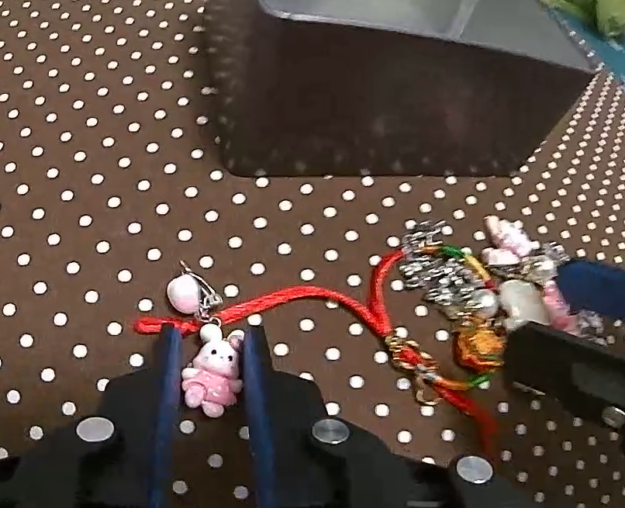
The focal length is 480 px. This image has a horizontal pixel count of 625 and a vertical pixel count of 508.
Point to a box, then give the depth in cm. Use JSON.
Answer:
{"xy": [391, 89], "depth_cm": 14.4}

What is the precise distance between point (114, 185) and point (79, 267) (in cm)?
3.3

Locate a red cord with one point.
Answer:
(324, 294)

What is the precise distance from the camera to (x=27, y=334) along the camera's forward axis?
0.118 meters

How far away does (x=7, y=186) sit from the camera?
137 mm

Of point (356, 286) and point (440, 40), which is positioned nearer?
point (440, 40)

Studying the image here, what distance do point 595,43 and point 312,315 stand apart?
1395mm

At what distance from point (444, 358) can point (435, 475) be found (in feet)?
0.267

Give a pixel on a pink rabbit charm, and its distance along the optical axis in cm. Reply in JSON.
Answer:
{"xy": [212, 373], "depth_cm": 12.7}

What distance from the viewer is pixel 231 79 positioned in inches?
5.85

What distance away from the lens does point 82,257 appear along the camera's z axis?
135 mm

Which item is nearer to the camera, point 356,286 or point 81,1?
point 356,286

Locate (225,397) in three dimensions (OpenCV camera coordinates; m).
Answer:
(-0.023, 0.040, 0.125)

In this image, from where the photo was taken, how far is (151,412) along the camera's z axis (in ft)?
0.273

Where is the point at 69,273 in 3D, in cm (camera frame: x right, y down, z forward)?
(-7.3, 0.7, 13.1)

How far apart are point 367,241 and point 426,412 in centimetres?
6.3

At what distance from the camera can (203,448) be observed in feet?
0.395

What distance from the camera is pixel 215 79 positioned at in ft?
0.581

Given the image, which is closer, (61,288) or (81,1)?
(61,288)

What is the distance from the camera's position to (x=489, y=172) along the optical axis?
20.7 cm
